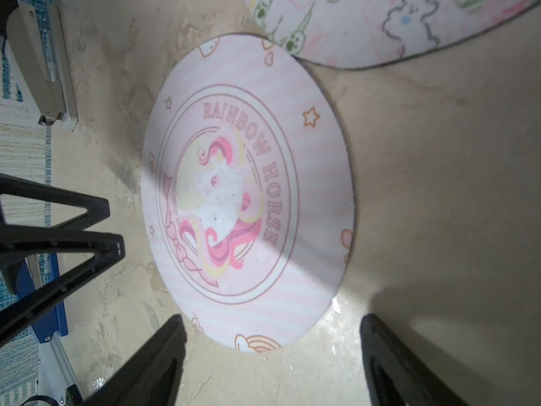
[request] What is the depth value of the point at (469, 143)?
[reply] It's roughly 77 mm from the lens.
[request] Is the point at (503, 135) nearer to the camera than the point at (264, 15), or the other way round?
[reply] The point at (503, 135) is closer.
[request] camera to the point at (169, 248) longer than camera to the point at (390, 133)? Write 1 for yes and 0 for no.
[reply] 1
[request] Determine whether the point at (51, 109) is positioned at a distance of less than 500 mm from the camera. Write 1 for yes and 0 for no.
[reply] 1
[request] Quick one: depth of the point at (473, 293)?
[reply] Roughly 80 mm.
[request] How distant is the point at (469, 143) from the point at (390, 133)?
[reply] Close to 25 mm.
